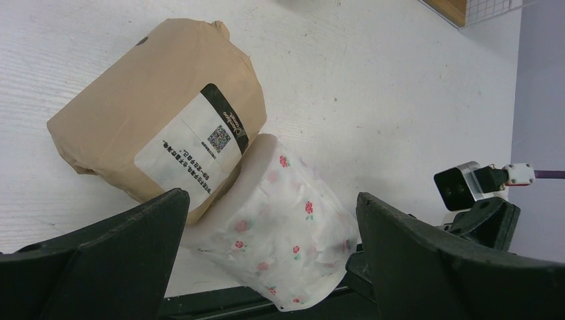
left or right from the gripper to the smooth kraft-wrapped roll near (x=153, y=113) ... left
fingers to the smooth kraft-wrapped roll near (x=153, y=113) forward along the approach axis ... 0.043 m
